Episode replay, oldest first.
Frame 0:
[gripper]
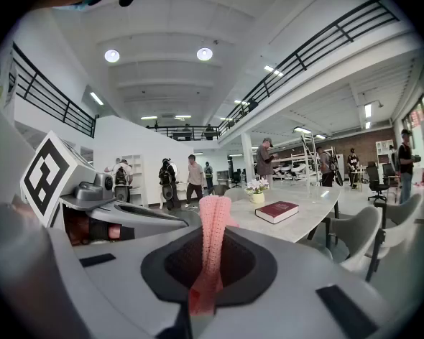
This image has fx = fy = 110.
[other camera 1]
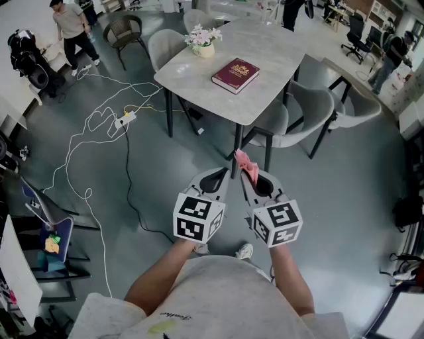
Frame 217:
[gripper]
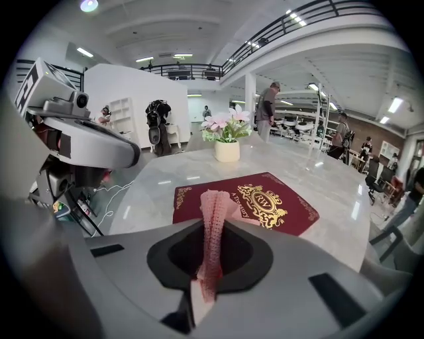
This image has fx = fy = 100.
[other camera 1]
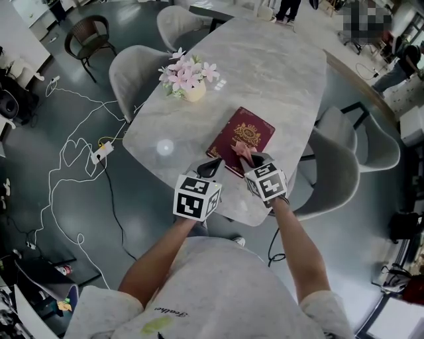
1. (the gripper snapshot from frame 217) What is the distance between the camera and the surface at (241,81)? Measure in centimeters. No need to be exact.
304
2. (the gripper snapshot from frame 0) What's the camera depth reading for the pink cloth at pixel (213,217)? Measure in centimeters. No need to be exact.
9
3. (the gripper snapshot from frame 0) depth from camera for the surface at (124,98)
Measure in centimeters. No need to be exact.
416
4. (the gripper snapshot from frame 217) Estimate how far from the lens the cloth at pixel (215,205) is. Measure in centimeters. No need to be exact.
9
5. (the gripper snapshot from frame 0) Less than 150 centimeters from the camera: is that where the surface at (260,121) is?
No
